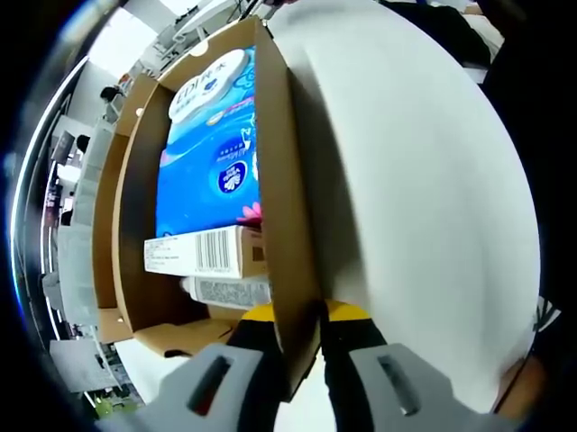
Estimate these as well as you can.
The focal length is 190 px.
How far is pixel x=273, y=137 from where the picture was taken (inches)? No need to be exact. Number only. 4
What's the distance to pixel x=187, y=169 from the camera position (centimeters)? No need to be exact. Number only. 13
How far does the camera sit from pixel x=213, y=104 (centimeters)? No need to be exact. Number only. 14
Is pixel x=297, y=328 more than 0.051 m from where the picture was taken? yes
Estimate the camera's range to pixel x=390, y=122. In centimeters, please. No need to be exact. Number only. 14
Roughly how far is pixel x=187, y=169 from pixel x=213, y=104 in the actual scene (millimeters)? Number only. 65
